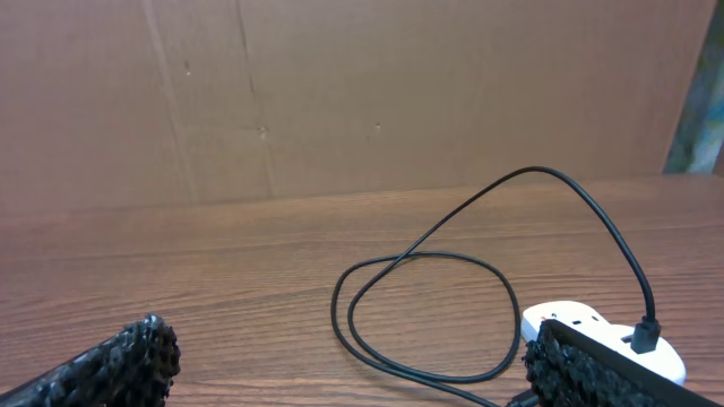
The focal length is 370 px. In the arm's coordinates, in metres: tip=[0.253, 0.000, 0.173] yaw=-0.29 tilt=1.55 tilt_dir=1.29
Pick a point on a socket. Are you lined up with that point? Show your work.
Socket: pixel (577, 314)
Where the gripper would land if lowered vertically: below the image
Error right in the image ~ 0.171 m
Error up in the image ~ 0.166 m
Image right, in the arm's axes = (cos(yaw), sin(yaw)) = (cos(-0.29), sin(-0.29)) = (0.958, -0.286)
Image up, in the arm's axes = (-sin(yaw), cos(yaw)) = (0.286, 0.958)
Move = error right * image right + error up * image up = 0.171 * (0.958, -0.286) + 0.166 * (0.286, 0.958) = (0.211, 0.110) m
Goal = tip + move = (0.253, 0.000) + (0.211, 0.110) = (0.464, 0.110) m
Distance to move = sqrt(0.211**2 + 0.110**2) = 0.238 m
Lined up (within 0.02 m)? 0.238 >= 0.02, so no
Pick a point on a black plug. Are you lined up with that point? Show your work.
Black plug: pixel (648, 332)
Where the gripper would land if lowered vertically: below the image
Error right in the image ~ 0.175 m
Error up in the image ~ 0.102 m
Image right, in the arm's axes = (cos(yaw), sin(yaw)) = (cos(-0.29), sin(-0.29)) = (0.958, -0.286)
Image up, in the arm's axes = (-sin(yaw), cos(yaw)) = (0.286, 0.958)
Move = error right * image right + error up * image up = 0.175 * (0.958, -0.286) + 0.102 * (0.286, 0.958) = (0.197, 0.048) m
Goal = tip + move = (0.253, 0.000) + (0.197, 0.048) = (0.450, 0.048) m
Distance to move = sqrt(0.197**2 + 0.048**2) = 0.203 m
Lined up (within 0.02 m)? 0.203 >= 0.02, so no
